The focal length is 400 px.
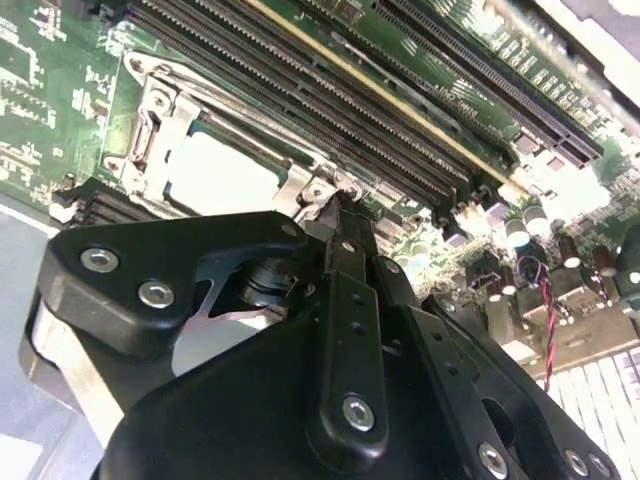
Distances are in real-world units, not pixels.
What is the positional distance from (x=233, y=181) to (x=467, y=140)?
92 millimetres

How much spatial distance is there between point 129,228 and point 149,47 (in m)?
0.090

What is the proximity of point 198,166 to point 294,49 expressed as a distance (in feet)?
0.207

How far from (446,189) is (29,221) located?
213 millimetres

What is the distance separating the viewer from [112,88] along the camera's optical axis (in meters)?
0.153

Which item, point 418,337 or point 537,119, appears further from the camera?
point 537,119

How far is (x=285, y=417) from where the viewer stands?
64 millimetres

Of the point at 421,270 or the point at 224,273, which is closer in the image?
the point at 224,273

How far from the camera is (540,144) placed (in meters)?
0.138

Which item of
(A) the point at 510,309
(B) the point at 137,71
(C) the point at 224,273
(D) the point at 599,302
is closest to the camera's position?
(C) the point at 224,273

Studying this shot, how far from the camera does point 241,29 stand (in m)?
0.127

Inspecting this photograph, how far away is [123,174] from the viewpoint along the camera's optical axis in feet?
0.584

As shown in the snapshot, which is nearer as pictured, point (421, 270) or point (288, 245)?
point (288, 245)

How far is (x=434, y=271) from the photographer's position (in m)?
0.194

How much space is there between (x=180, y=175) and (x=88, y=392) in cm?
11.7

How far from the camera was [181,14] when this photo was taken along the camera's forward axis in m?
0.126

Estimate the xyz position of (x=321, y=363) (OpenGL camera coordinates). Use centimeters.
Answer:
(0.1, -2.2, -7.0)

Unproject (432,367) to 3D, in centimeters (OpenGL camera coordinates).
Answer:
(2.3, -2.6, -8.0)

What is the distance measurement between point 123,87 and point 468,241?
0.149 meters

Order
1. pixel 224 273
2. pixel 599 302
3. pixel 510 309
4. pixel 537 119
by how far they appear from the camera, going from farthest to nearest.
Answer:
pixel 510 309 > pixel 599 302 > pixel 537 119 > pixel 224 273

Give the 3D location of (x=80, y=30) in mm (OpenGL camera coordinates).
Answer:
(-84, 73, -138)

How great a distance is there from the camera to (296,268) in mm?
113

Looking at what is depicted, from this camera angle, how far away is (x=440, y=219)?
0.509 feet
